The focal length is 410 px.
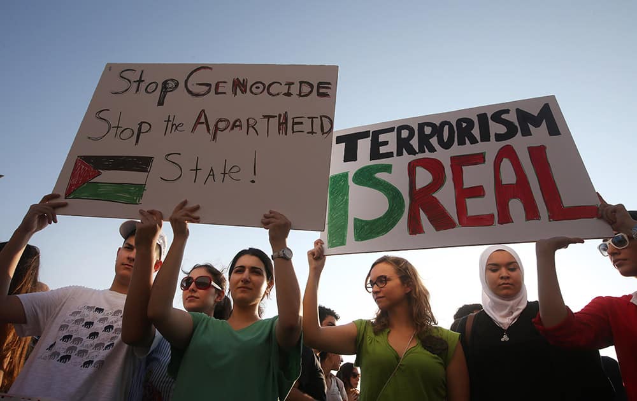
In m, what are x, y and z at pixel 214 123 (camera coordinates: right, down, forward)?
(-0.67, -0.49, 2.65)

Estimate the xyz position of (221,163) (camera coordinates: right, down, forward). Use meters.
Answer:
(-0.58, -0.22, 2.46)

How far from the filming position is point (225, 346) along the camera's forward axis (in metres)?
2.13

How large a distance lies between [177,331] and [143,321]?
0.17 metres

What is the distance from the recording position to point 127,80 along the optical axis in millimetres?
2938

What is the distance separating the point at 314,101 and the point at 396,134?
2.58 ft

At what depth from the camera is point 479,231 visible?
2.48 meters

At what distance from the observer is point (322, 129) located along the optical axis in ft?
8.29

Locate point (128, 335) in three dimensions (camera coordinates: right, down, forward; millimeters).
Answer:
(-940, 672, 2047)

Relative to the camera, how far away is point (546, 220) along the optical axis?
2.44 m

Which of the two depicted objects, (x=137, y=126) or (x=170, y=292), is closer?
(x=170, y=292)

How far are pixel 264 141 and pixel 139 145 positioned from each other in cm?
80

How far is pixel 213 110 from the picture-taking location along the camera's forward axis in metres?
2.72

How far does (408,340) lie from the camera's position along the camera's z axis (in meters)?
2.50

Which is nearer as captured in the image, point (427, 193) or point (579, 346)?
point (579, 346)

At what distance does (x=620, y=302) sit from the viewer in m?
2.28

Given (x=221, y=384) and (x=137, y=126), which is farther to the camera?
(x=137, y=126)

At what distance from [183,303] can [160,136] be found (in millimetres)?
1259

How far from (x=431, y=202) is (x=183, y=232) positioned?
1541 mm

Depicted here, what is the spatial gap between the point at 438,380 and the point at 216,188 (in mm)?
1638

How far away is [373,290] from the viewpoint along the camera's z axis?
9.09 feet
